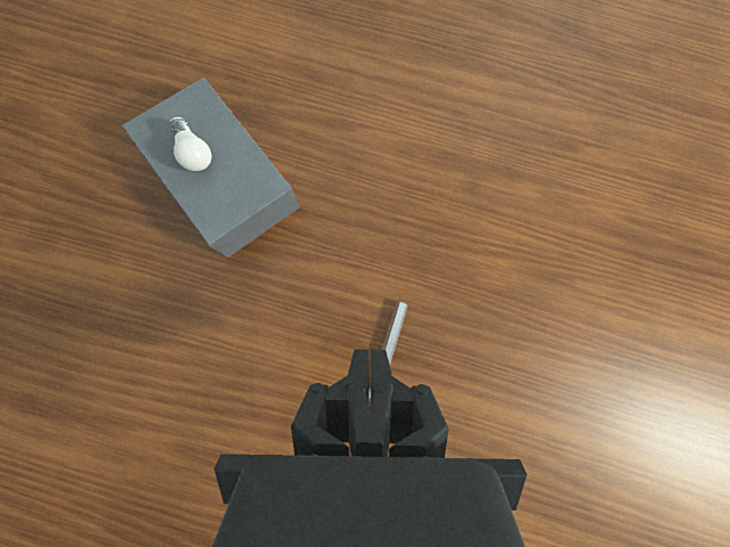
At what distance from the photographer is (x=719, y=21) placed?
1.019 ft

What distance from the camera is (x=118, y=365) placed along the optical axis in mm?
229

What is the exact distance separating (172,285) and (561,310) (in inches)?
12.00

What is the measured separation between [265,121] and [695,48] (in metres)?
0.415

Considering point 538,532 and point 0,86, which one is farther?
point 0,86

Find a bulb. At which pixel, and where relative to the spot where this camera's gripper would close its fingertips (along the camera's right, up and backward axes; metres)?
(188,146), offset (-0.115, 0.128, -0.046)

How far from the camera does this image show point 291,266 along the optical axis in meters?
0.247

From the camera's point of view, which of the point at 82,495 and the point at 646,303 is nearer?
the point at 82,495

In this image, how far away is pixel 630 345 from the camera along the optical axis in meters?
0.247

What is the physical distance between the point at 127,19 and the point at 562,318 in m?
0.457

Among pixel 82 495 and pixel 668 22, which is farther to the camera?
pixel 668 22

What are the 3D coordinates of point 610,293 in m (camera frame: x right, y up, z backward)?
(0.199, -0.016, -0.254)

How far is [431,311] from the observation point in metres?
0.245

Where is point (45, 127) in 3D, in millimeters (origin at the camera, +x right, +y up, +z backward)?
(-266, 122, -261)

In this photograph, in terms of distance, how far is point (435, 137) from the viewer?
0.898 feet

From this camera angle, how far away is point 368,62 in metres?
0.285

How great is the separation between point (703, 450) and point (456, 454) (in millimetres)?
186

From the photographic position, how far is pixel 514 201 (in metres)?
0.266

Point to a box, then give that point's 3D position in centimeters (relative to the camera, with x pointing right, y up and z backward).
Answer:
[230,177], at (-9.4, 6.8, -22.1)
